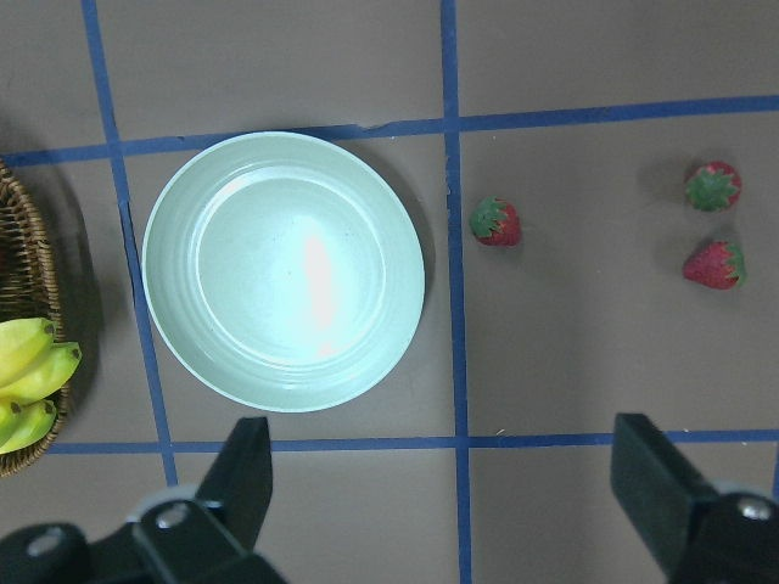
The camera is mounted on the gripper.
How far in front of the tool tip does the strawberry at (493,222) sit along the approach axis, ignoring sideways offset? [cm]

22.1 cm.

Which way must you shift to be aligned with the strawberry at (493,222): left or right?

Right.

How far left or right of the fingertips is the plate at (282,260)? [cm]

10.1 cm to the left.

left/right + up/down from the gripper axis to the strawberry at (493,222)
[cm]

4.4 cm to the right and 3.9 cm up.

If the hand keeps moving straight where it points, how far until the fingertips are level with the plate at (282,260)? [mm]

253 mm.

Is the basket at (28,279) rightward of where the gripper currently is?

No.

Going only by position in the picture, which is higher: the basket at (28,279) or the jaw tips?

The basket at (28,279).

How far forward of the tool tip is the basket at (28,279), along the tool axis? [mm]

260 mm.

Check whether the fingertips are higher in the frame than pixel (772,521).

Yes.

